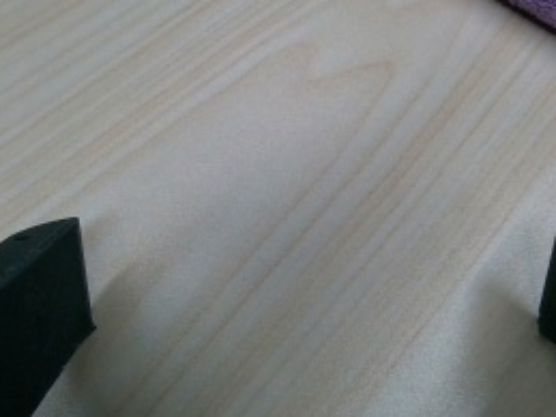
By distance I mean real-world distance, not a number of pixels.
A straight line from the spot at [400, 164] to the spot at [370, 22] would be 4.9 cm long.
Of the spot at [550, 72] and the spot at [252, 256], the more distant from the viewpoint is the spot at [550, 72].
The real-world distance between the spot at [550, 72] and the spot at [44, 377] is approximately 14.1 cm.
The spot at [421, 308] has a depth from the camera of 10.0 cm.
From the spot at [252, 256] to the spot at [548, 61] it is 10.0 cm.
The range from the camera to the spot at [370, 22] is 13.7 cm.
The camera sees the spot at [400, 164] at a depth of 11.6 cm.
